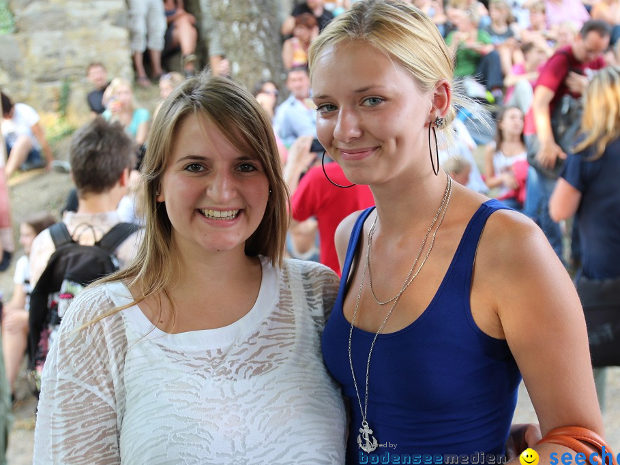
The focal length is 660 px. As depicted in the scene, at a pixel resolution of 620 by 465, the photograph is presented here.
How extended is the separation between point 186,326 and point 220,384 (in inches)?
6.9

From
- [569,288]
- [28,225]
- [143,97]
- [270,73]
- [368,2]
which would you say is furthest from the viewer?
[143,97]

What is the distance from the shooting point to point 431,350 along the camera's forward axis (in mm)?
1498

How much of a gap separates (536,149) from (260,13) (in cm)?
380

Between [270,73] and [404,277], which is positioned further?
[270,73]

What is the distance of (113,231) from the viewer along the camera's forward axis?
9.62 feet

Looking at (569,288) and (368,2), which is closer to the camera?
(569,288)

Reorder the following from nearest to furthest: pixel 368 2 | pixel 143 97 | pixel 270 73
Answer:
pixel 368 2 < pixel 270 73 < pixel 143 97

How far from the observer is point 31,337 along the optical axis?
9.58 feet

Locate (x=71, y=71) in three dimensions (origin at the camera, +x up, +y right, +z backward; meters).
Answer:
(2.07, -3.07, -8.44)

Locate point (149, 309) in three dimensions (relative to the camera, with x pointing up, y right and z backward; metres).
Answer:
(-0.19, -0.40, -1.65)

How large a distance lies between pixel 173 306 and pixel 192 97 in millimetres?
535

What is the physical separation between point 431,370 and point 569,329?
32 centimetres

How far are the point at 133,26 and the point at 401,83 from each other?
834 centimetres

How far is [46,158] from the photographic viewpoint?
25.3ft

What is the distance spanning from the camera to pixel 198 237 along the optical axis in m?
1.64

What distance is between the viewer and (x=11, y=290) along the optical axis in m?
6.43

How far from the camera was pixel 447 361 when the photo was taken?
149cm

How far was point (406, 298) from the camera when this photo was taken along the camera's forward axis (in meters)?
1.60

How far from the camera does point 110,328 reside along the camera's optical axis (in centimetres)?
158

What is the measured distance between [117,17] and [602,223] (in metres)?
7.29

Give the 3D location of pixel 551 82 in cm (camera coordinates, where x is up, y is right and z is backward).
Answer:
(116, 187, -507)
